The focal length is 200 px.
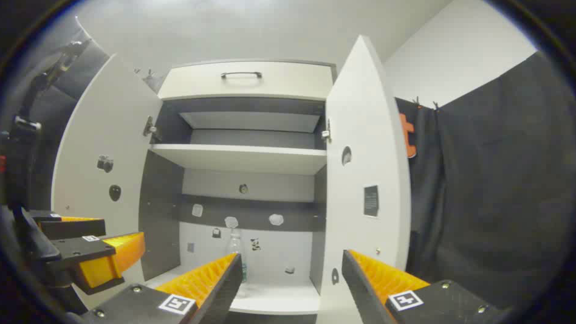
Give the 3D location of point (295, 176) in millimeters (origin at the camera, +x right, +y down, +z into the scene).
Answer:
(27, 58, 686)

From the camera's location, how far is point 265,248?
1.982 feet

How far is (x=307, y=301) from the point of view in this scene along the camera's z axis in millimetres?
403

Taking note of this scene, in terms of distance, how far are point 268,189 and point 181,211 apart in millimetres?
331

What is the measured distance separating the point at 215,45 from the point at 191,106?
1696 mm

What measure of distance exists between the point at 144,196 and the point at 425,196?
1078 millimetres

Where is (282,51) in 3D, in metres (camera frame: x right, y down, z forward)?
(-0.062, -1.331, 1.761)

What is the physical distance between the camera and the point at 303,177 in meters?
0.689

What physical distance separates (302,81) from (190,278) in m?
0.513

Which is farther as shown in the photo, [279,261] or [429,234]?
[429,234]

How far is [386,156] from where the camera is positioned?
0.208 m

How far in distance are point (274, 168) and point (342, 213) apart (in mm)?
306

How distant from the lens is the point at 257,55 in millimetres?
1808

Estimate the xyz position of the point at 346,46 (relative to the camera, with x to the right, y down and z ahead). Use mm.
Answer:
(602, -1375, 1638)

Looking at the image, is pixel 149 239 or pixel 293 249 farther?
pixel 293 249

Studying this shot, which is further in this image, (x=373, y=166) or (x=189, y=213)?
(x=189, y=213)

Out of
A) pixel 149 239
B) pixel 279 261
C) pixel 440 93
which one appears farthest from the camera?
pixel 440 93

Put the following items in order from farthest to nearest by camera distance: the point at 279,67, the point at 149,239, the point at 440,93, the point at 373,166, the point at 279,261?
the point at 440,93
the point at 279,261
the point at 279,67
the point at 149,239
the point at 373,166

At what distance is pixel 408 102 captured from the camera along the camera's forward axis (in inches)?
38.05

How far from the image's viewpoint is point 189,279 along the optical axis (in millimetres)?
86

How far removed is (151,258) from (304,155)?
0.510 metres

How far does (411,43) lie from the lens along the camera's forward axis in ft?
4.334

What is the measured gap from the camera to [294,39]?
159.3cm
